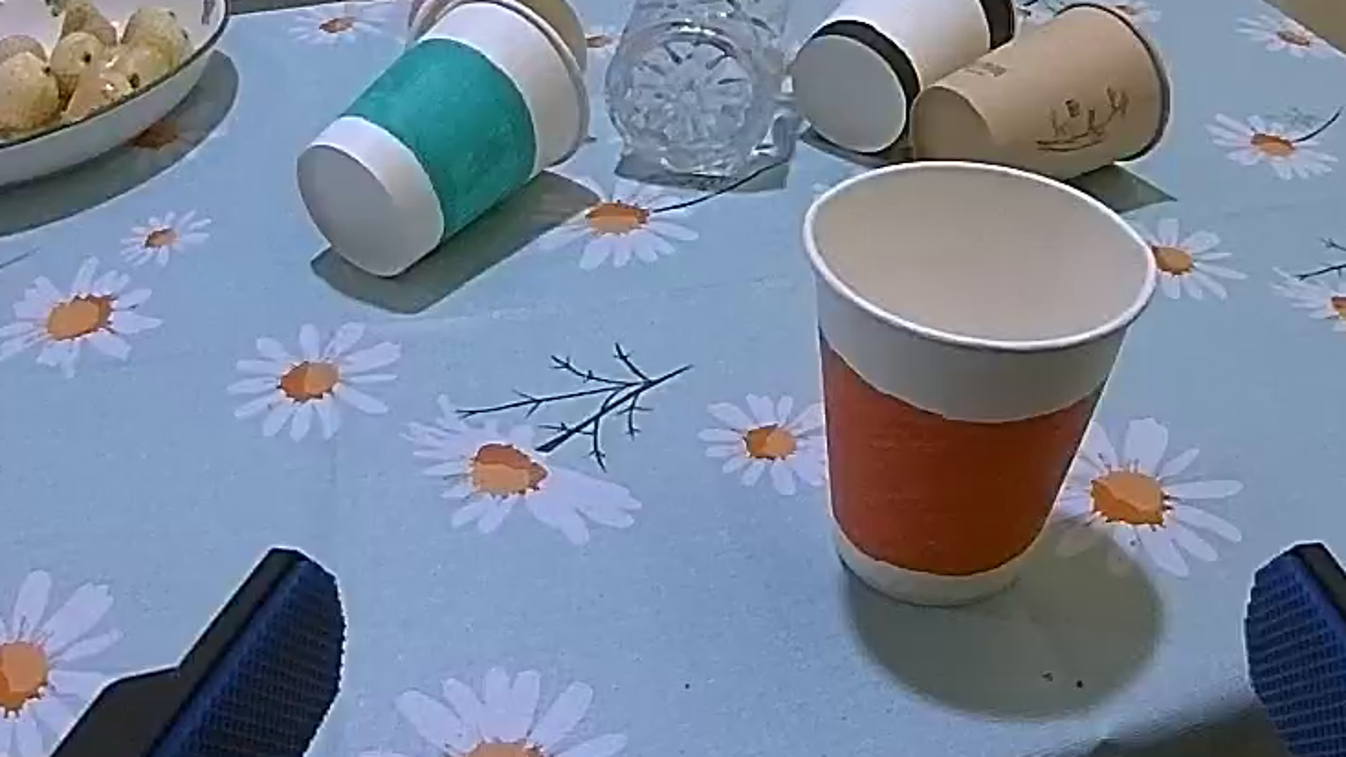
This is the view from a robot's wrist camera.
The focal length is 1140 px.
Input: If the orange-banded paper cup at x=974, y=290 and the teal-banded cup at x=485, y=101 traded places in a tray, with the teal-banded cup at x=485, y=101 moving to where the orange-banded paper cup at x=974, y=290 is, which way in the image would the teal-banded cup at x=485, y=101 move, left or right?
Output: right
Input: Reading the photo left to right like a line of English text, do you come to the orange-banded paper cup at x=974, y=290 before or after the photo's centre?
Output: after
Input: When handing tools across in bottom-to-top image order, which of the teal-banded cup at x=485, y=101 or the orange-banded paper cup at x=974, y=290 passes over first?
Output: the orange-banded paper cup
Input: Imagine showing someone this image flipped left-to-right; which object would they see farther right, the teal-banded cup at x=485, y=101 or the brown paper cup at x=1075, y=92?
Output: the teal-banded cup
